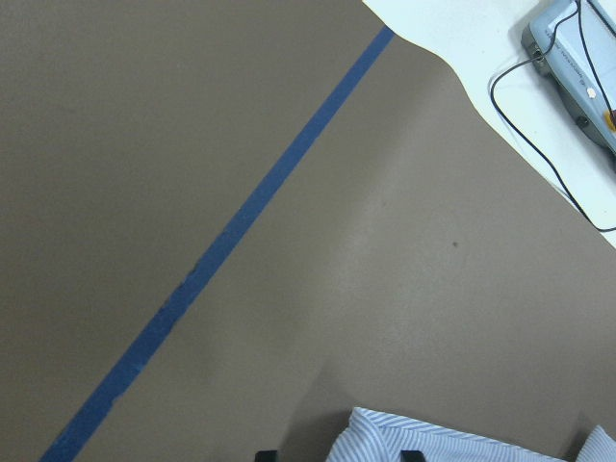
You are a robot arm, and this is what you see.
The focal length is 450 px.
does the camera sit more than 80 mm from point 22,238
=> Yep
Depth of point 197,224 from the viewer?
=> 221 mm
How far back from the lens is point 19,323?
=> 176 mm
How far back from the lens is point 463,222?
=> 306 mm
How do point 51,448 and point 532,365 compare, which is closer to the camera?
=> Point 51,448
